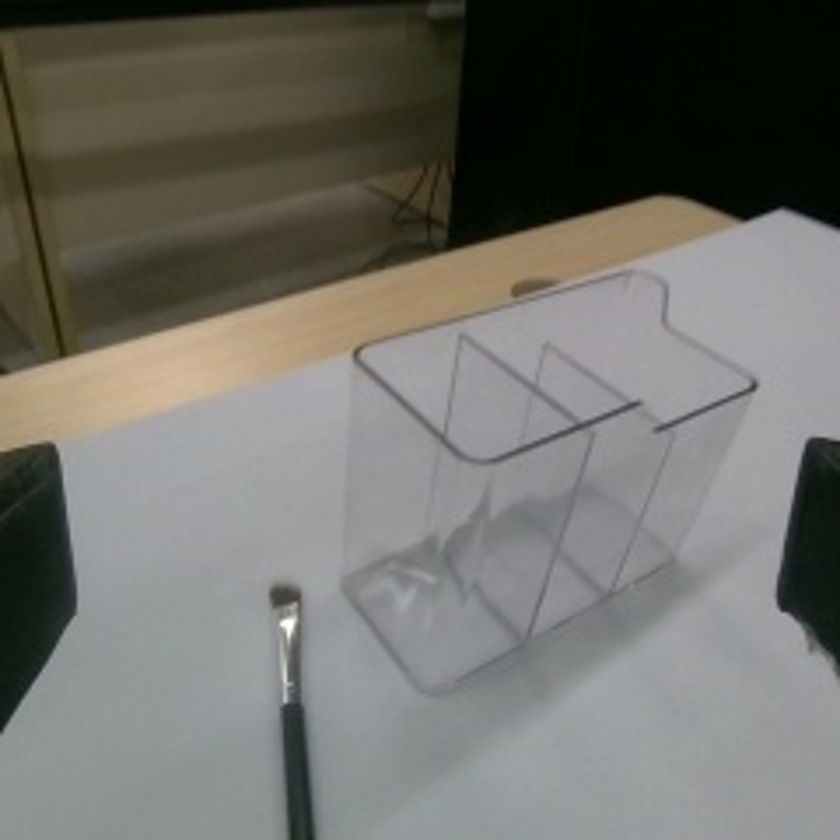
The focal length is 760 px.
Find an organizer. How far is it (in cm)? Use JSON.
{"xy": [547, 474], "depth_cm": 20.2}
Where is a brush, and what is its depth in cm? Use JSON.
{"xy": [292, 719], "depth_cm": 23.3}
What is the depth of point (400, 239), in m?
2.118
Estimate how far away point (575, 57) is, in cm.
135.4
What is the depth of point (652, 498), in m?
0.251
